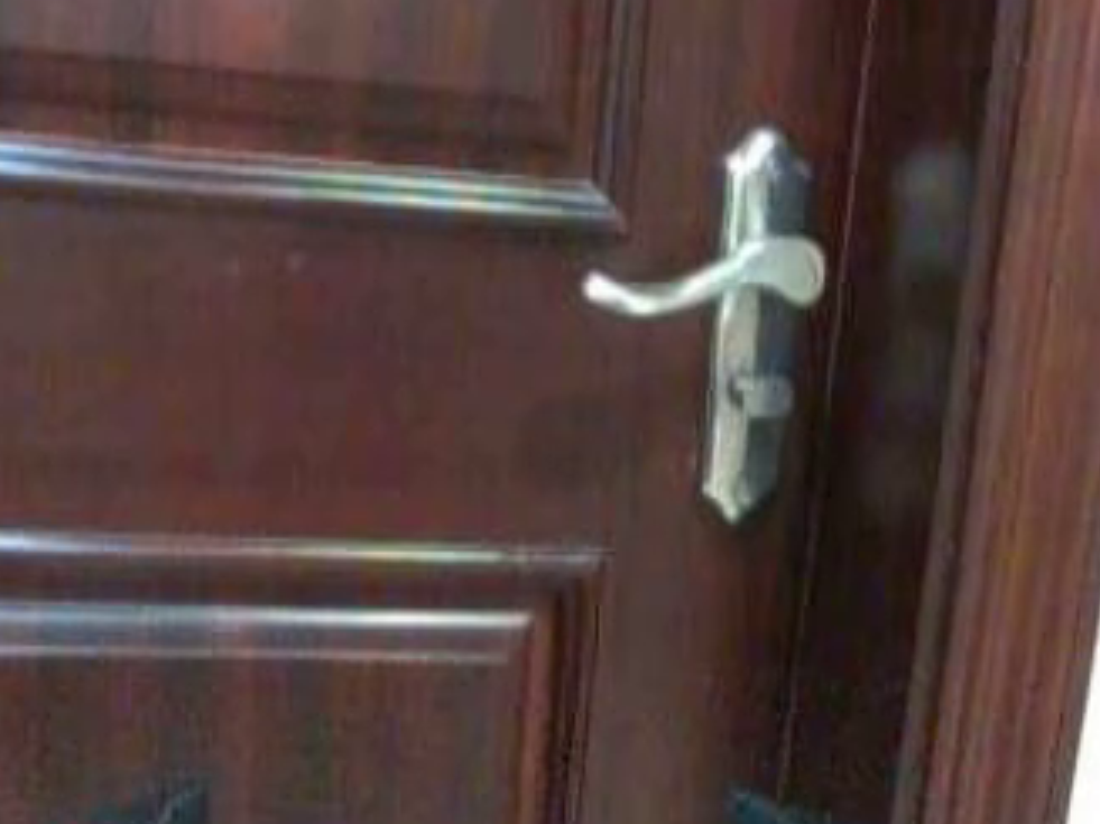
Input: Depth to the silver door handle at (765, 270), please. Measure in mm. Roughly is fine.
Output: It's roughly 526 mm from the lens.
